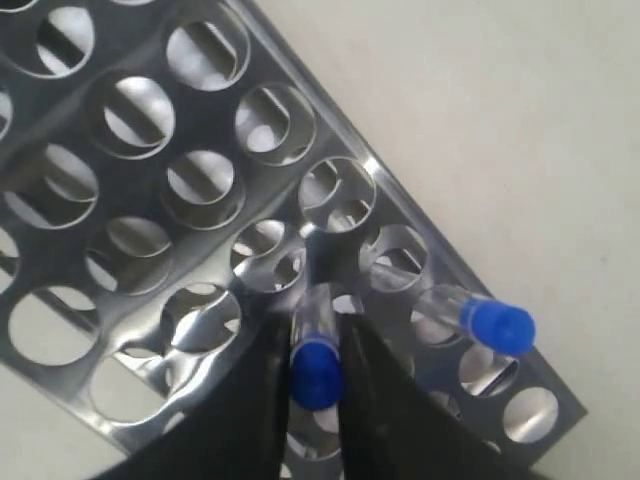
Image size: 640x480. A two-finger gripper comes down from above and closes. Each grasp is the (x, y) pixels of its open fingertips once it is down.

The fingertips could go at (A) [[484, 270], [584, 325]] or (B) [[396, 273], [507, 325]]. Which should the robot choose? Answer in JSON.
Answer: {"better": "B", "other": "finger_hits_object"}

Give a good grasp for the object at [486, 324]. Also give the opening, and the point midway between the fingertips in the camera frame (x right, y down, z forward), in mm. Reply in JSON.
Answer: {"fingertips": [[450, 216], [455, 379]], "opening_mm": 51, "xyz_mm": [39, 24, 143]}

